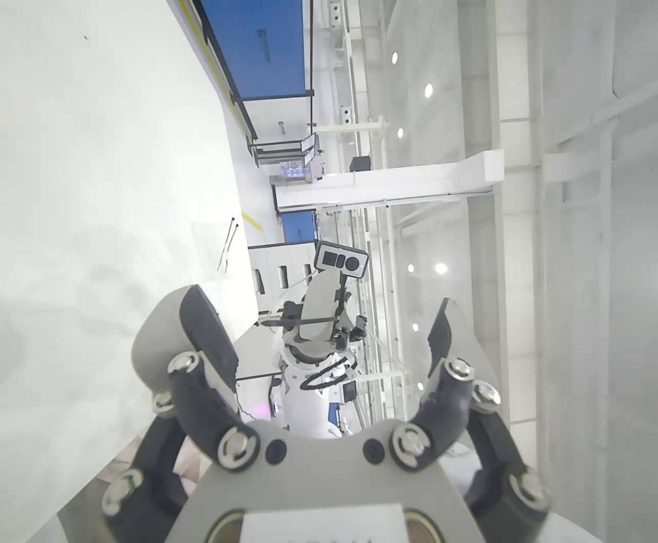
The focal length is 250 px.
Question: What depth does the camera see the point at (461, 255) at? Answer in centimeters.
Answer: 407.6 cm

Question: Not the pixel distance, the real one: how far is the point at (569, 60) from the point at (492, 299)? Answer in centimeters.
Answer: 318.7 cm

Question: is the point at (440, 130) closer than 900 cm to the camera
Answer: Yep

